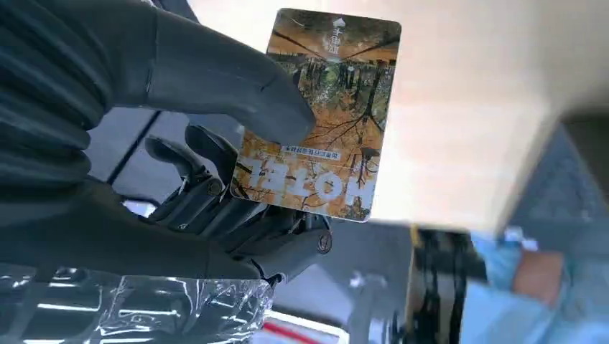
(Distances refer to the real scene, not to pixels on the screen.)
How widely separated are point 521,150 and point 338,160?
25.3cm

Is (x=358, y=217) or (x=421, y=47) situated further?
(x=421, y=47)

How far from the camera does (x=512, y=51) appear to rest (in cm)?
20.5

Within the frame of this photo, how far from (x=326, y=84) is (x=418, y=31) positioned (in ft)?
0.41

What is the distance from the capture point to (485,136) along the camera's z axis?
0.927 feet

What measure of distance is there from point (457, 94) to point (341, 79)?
0.17 metres

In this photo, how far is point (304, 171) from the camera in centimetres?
12.2

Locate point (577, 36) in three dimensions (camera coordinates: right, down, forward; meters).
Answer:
(0.166, -0.084, 0.187)

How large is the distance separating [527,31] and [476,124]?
9.3 centimetres

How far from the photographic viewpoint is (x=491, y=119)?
0.859 feet

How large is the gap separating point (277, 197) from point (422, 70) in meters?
0.18

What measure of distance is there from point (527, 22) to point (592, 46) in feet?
0.14

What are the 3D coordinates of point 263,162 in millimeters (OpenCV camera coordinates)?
(-17, -5, 126)

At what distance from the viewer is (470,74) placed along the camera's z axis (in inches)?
9.03

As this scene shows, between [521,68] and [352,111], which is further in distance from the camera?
[521,68]

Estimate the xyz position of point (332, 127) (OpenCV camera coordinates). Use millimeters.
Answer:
(11, -18, 121)

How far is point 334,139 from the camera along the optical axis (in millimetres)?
121

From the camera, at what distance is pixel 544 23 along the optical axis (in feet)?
0.61

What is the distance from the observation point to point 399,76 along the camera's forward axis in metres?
0.25

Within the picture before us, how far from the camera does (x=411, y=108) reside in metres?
0.27

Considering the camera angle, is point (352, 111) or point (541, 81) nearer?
point (352, 111)
